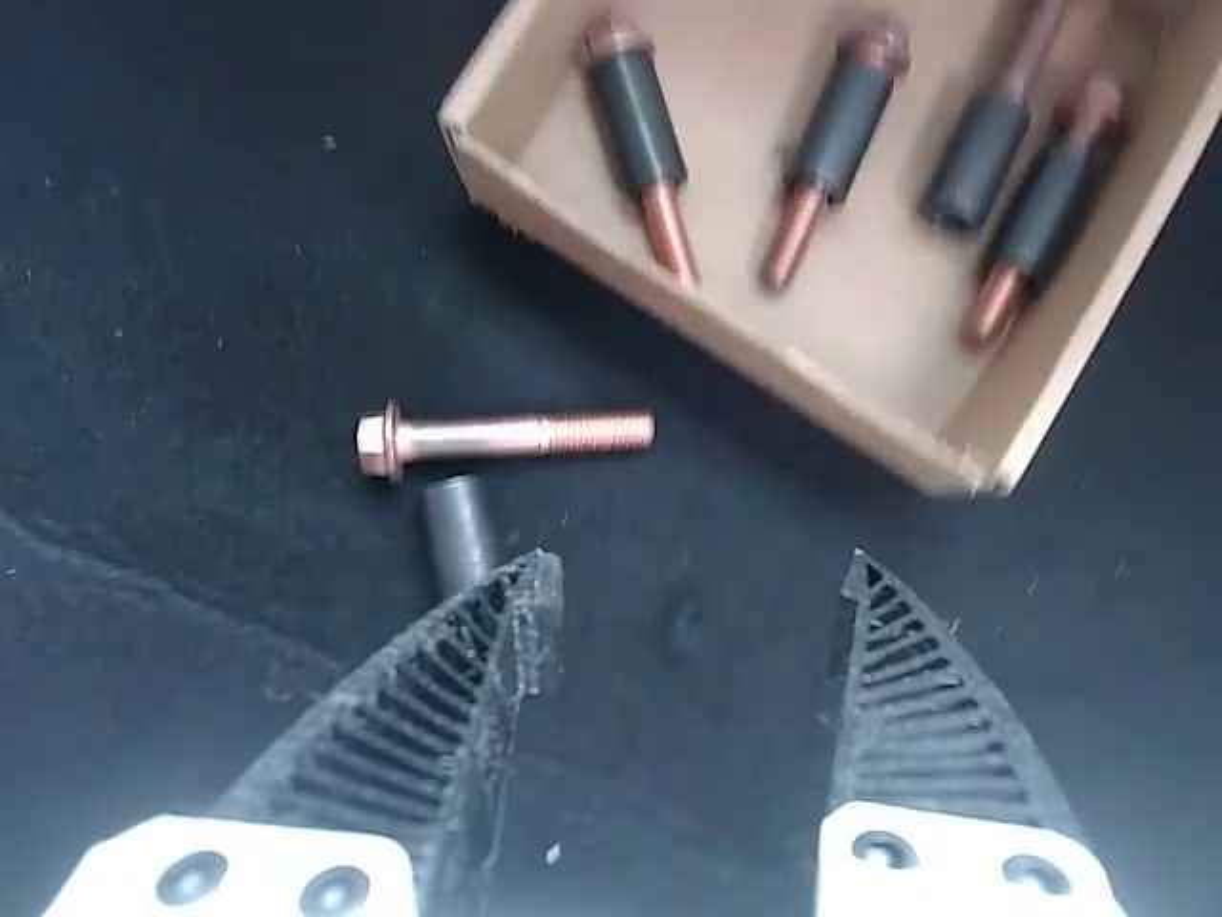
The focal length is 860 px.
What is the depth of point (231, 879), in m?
0.073
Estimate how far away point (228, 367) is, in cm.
26.3
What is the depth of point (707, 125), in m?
0.261
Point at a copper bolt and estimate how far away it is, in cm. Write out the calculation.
Location: (388, 440)
Edge pixels: (355, 439), (618, 451)
Span in the image = √((618 - 355)² + (451 - 439)²) = 263 px
True span ≈ 7.5 cm
Distance from the camera = focal length · true span / span in the image = 860 · 7.5 / 263 = 24.5 cm
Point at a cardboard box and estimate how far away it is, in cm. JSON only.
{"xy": [860, 348], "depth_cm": 25.2}
